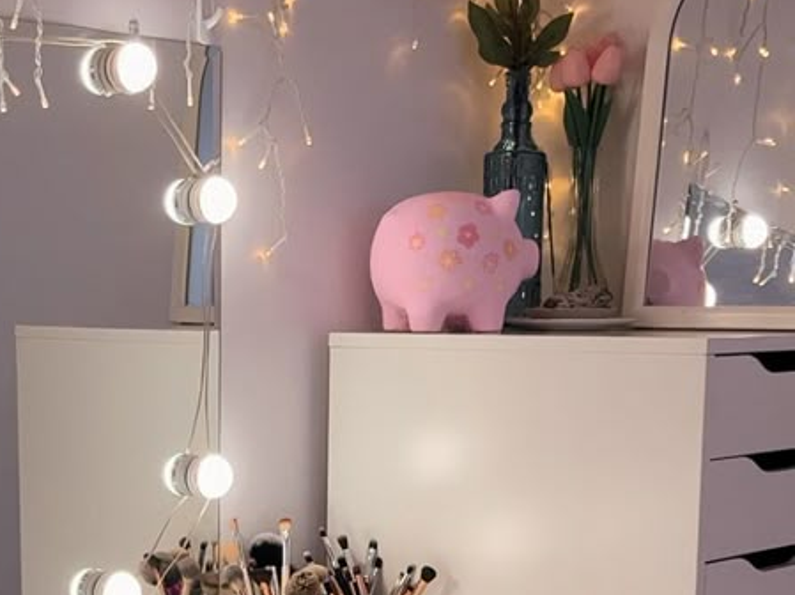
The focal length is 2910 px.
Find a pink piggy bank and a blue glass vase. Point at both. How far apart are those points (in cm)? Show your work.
Pink piggy bank: pixel (450, 262), depth: about 308.5 cm
Blue glass vase: pixel (521, 174), depth: about 329.8 cm
Offset across the image: about 15.9 cm
Depth offset = 329.8 - 308.5 = 21.3 cm
Straight-line distance = sqrt(offset across the image^2 + depth offset^2) = sqrt(15.9^2 + 21.3^2) = 26.6 cm
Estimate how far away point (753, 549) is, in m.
2.910
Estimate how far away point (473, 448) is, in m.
3.025
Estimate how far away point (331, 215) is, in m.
3.191
